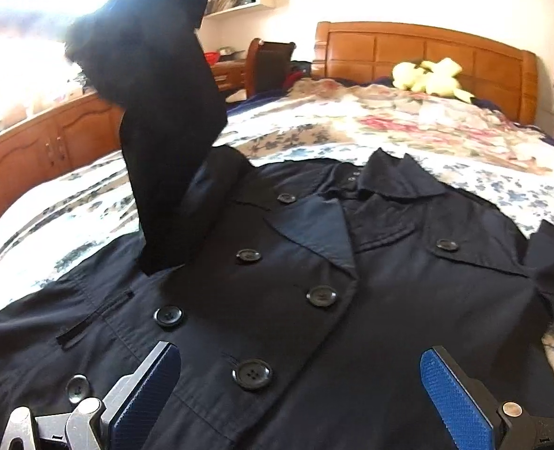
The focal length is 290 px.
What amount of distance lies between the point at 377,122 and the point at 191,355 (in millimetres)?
960

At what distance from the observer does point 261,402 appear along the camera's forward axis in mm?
146

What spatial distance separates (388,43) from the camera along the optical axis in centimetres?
146.9

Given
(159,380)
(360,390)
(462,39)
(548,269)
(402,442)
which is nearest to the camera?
(159,380)

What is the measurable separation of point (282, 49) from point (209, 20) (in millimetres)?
1025

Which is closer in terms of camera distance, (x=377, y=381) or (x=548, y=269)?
(x=377, y=381)

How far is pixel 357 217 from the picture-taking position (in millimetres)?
346

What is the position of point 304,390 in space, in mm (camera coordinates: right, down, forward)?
(15, 98, 153)

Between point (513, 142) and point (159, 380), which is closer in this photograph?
point (159, 380)

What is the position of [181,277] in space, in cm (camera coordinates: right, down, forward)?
(-9.2, 4.8, 26.5)

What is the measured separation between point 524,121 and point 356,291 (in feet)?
5.951

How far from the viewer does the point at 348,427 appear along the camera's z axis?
12.4 cm

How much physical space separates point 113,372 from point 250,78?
55.12 inches

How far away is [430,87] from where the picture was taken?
4.233 feet

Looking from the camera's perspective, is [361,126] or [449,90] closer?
[361,126]

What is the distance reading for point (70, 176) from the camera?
0.639 meters

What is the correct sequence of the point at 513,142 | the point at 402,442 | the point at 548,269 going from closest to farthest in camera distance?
1. the point at 402,442
2. the point at 548,269
3. the point at 513,142

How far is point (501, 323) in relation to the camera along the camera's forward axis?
162mm

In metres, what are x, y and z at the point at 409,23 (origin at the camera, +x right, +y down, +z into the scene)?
(0.778, -1.306, 1.364)

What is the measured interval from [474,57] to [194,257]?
1.878m

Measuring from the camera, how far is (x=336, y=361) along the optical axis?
17.1 cm

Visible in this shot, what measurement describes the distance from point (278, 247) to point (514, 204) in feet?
1.367

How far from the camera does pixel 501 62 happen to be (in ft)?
3.748
